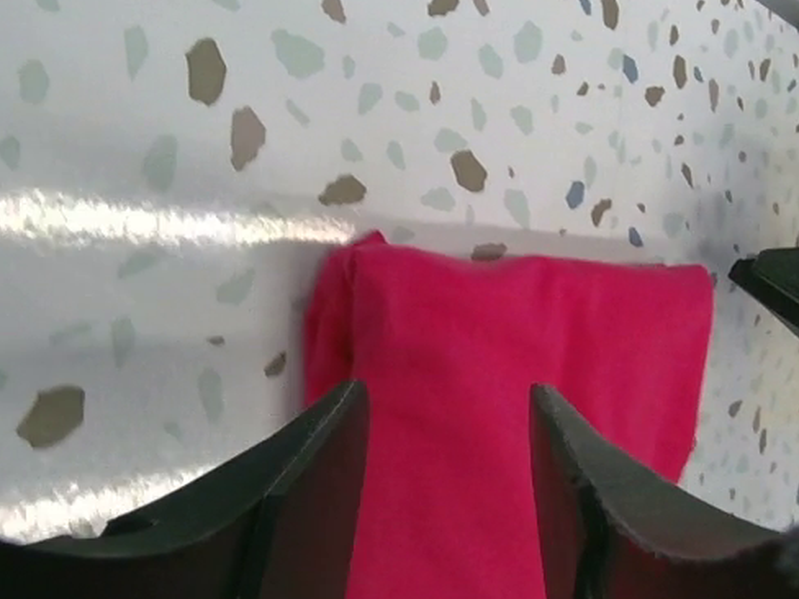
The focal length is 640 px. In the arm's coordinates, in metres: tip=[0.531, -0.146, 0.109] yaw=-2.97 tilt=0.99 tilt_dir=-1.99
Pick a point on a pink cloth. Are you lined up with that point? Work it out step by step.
Pink cloth: at (447, 339)
Going straight down, the gripper lands at: (272, 341)
Gap right in the picture: about 0.050 m
Gap up in the picture: about 0.001 m
Picture right, in the arm's axes = (cos(yaw), sin(yaw)) = (cos(-2.97), sin(-2.97)) = (-0.985, -0.171)
Picture up, in the arm's axes = (-sin(yaw), cos(yaw)) = (0.171, -0.985)
Move = gap right * picture right + gap up * picture up = 0.050 * (-0.985, -0.171) + 0.001 * (0.171, -0.985) = (-0.049, -0.010) m
New position = tip + move = (0.531, -0.146) + (-0.049, -0.010) = (0.482, -0.156) m
Distance to move = sqrt((-0.049)^2 + (-0.010)^2) = 0.050 m
Lined up (within 0.02 m)? 0.050 >= 0.02, so no
